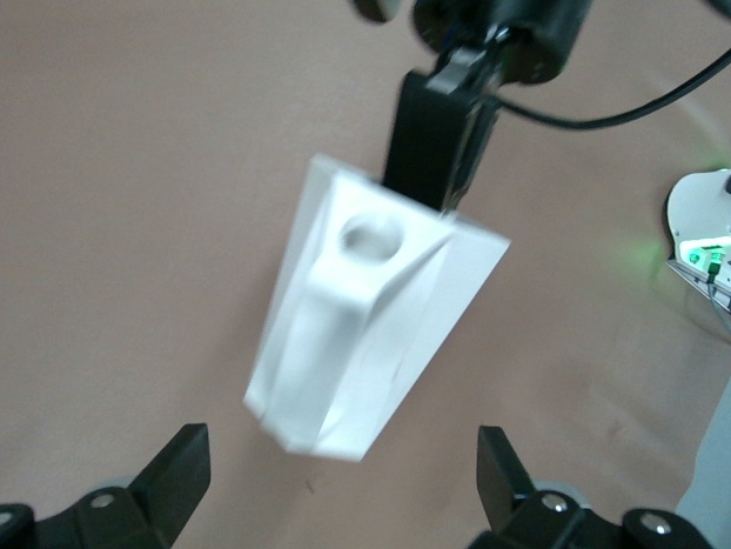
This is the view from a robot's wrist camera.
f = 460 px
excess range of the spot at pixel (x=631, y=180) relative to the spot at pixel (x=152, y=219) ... 167mm.
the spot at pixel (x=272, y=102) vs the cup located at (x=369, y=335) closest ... The cup located at (x=369, y=335).
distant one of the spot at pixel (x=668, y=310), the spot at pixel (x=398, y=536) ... The spot at pixel (x=668, y=310).
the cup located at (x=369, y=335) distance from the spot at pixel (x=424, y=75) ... 134mm.
